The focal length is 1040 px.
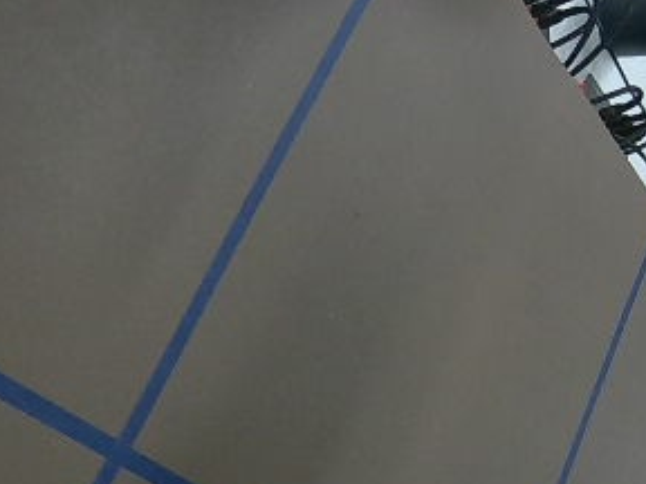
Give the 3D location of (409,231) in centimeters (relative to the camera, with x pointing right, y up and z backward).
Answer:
(5.5, 0.6, -66.0)

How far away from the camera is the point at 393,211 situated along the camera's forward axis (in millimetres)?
648

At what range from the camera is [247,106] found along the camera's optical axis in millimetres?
558

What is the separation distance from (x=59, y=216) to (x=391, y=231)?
230 millimetres

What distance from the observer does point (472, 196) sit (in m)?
0.703

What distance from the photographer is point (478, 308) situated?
718 millimetres

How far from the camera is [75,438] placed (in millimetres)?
504

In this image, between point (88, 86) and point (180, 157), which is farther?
point (180, 157)

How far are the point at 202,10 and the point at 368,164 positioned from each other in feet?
0.492

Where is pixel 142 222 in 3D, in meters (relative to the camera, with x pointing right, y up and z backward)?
(-0.089, 0.010, -0.518)

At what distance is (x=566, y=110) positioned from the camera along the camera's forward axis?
774mm

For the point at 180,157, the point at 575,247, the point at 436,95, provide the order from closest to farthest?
the point at 180,157
the point at 436,95
the point at 575,247

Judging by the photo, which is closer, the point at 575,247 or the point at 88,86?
the point at 88,86

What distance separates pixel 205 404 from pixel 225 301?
0.055 meters

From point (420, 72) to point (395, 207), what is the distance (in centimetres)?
8.8

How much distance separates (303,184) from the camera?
592 millimetres

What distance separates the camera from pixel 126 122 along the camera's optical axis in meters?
0.507

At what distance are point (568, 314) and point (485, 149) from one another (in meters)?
0.170

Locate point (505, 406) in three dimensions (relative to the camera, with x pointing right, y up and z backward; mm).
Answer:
(132, -119, -751)

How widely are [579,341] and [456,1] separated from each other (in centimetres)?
30.0

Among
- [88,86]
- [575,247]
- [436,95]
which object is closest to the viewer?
[88,86]

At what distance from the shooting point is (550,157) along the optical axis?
2.510 ft
